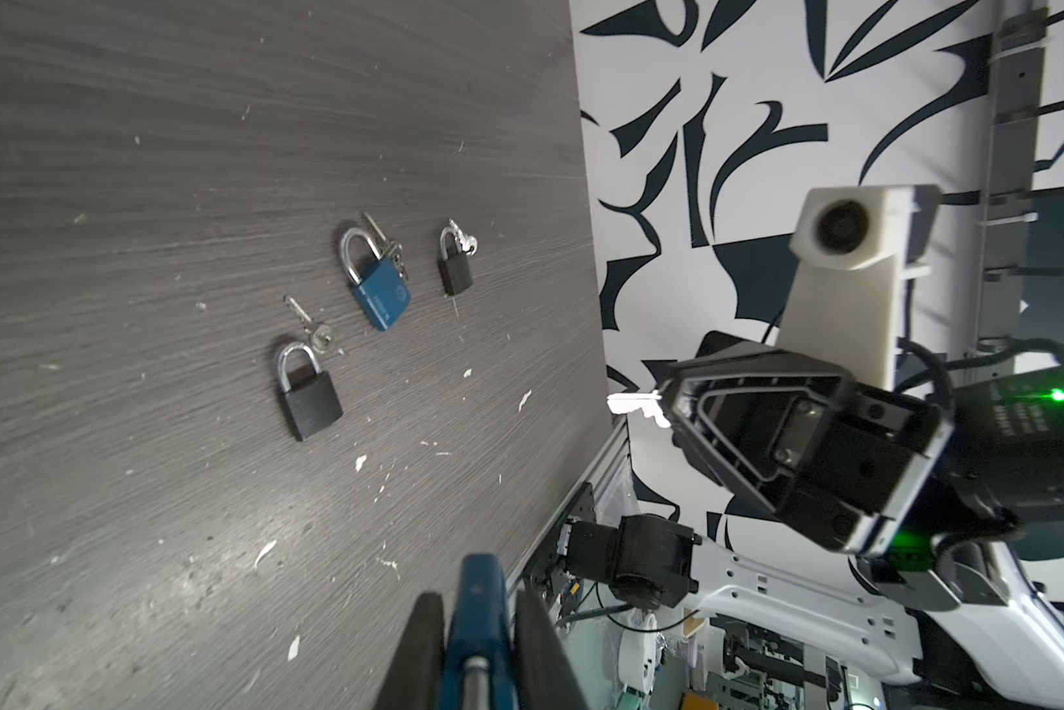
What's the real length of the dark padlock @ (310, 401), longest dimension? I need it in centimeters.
~5.1 cm.
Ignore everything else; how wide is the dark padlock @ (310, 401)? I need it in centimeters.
~2.9 cm.
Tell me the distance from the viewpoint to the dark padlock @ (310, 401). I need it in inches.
~9.9 in.
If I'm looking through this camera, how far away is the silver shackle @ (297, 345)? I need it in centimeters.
~24.8 cm.
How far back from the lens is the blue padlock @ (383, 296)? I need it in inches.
~11.7 in.
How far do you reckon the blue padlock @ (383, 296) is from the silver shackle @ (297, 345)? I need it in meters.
~0.071 m.
